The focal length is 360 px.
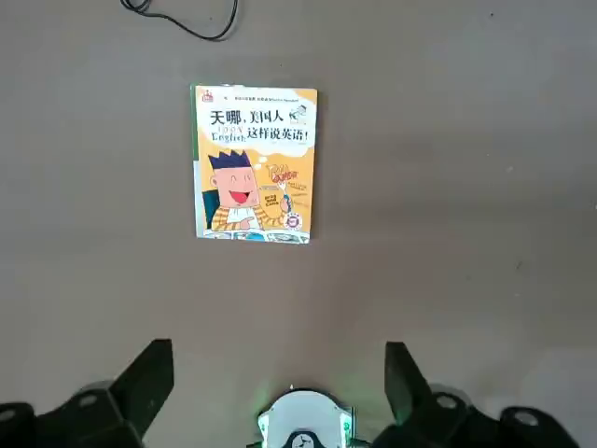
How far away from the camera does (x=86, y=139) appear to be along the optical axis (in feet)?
1.863

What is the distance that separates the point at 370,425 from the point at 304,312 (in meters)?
0.308

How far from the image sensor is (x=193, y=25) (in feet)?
1.677

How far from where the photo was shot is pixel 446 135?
55.3 centimetres

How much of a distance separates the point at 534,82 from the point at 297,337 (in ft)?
1.859

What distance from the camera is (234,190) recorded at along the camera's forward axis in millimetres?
566

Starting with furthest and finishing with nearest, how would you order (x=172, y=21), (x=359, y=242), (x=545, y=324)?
(x=545, y=324) → (x=359, y=242) → (x=172, y=21)

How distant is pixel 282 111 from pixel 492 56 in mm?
311

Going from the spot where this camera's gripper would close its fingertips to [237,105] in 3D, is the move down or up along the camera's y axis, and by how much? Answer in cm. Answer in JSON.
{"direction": "up", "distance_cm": 22.9}

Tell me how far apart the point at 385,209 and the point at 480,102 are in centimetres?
21.2

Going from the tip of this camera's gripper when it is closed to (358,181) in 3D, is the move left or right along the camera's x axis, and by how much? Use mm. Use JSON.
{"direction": "right", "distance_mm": 102}

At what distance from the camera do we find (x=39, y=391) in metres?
0.743

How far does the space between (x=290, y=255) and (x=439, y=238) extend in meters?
0.254

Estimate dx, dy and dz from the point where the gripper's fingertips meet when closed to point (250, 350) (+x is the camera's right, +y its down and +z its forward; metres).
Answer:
(-0.087, 0.183, 0.539)

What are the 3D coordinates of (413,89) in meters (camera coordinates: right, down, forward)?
(0.167, -0.207, 0.532)

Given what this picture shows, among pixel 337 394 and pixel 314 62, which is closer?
pixel 314 62

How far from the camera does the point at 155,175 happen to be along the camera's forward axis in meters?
0.584

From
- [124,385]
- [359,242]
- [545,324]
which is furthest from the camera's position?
[545,324]

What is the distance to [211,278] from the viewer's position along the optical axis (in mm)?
644

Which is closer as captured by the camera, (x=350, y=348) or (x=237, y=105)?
(x=237, y=105)

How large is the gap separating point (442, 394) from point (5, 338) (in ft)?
2.867

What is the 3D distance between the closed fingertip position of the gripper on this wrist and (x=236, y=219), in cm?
44.2

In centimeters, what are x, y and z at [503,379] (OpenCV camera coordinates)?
(39.9, 29.6, 70.6)

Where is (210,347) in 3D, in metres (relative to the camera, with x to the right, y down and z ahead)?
(-0.173, 0.228, 0.695)

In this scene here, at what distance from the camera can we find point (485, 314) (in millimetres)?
657

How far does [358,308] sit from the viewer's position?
0.658 metres
